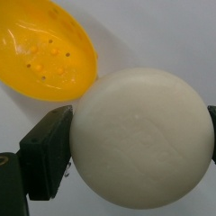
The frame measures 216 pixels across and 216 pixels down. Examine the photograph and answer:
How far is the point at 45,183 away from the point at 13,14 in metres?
0.177

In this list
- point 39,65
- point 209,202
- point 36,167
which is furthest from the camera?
point 39,65

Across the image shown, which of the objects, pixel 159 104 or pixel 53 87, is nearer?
pixel 159 104

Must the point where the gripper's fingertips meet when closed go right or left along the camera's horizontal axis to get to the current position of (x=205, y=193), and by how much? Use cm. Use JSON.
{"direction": "right", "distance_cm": 6.8}

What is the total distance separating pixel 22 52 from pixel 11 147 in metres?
0.092

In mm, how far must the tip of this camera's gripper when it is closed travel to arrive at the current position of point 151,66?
105

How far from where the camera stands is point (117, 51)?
0.685 feet

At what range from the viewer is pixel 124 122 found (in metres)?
0.069

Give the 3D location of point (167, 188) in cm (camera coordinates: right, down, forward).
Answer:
(2.2, 2.9, 7.0)

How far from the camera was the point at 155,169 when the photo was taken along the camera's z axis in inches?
2.72

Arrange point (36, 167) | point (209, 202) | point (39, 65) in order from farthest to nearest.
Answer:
point (39, 65) → point (209, 202) → point (36, 167)

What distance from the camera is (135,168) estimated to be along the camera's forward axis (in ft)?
0.229

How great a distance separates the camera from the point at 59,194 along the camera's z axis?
18.2 cm

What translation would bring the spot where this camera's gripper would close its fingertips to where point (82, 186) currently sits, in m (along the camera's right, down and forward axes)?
(-0.041, 0.066, 0.070)

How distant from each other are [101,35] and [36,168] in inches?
7.15

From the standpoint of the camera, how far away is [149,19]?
21.2 centimetres

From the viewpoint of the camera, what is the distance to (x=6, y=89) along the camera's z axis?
0.217 meters

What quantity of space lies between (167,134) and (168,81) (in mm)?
19

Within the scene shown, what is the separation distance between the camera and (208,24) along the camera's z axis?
201 mm

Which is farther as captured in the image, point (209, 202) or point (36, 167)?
point (209, 202)

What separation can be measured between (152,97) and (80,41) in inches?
4.93

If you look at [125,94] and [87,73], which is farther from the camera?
[87,73]

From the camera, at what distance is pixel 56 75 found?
18.4 centimetres

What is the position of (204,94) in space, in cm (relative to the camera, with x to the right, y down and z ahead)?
(9.5, -1.3, 18.5)

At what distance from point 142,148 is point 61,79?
0.131 metres

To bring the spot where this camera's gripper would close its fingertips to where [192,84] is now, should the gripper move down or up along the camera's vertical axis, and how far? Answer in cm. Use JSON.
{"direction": "up", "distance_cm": 3.0}

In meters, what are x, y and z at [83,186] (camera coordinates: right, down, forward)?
(-0.022, 0.072, 0.181)
